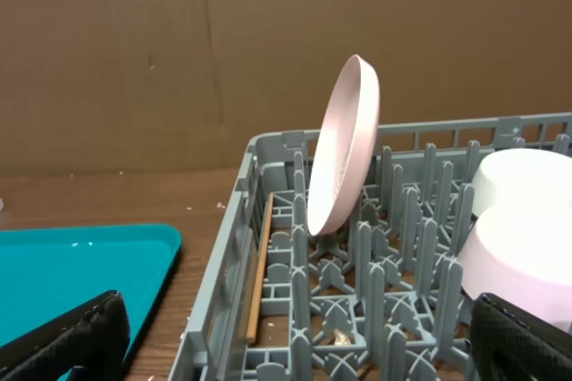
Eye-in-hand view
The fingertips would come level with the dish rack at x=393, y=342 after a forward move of 8 centimeters.
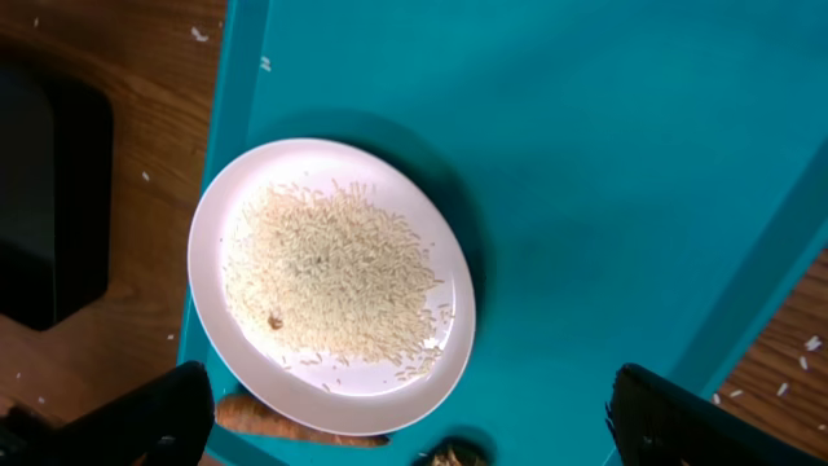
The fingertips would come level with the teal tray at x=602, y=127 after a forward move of 13 centimeters.
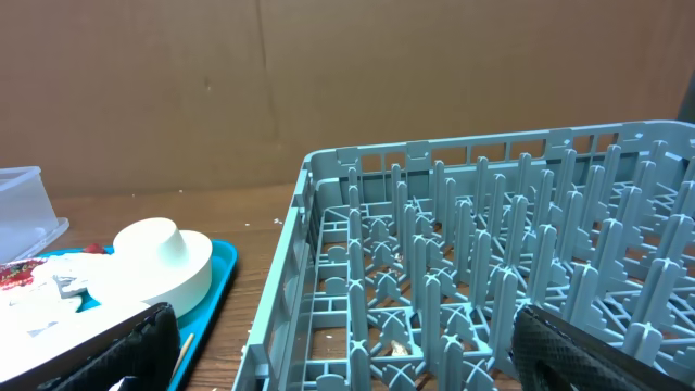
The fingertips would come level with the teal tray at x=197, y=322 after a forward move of 19 centimeters.
